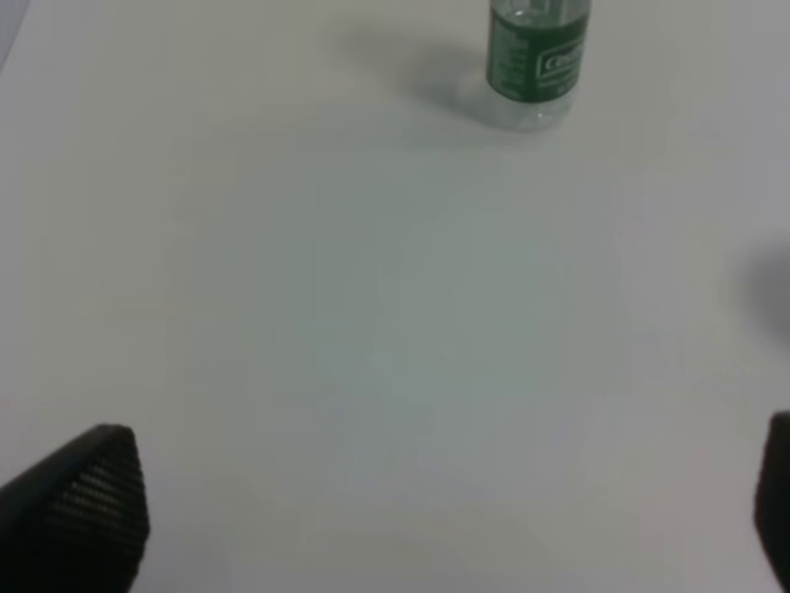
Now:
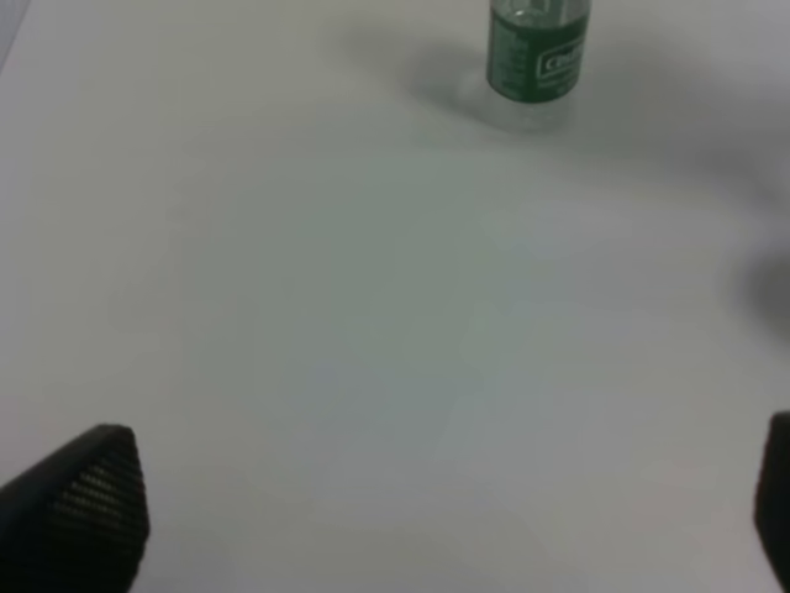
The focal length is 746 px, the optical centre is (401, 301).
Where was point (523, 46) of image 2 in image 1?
[523, 46]
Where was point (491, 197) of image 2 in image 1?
[491, 197]
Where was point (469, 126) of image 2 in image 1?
[469, 126]
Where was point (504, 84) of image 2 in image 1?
[504, 84]
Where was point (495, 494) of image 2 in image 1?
[494, 495]
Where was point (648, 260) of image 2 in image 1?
[649, 260]
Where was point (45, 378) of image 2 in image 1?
[43, 378]
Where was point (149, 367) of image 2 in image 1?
[148, 367]
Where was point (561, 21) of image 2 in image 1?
[560, 21]
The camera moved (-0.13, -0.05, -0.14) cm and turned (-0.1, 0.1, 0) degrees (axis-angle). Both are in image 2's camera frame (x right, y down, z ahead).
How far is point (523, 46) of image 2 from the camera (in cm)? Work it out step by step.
In image 1: (523, 46)
Lens distortion: small
Without the rotation = (523, 46) rotated by (0.1, -0.1, 0) degrees = (522, 45)
Disparity in x = 522 - 523 = -1 px, too small to triangulate
Depth by eye ≈ 41.7 cm
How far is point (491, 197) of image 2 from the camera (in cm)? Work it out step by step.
In image 1: (491, 197)
Lens distortion: small
Without the rotation = (491, 197) rotated by (0.1, -0.1, 0) degrees = (490, 196)
Disparity in x = 490 - 491 = -1 px, too small to triangulate
Depth by eye ≈ 42.8 cm
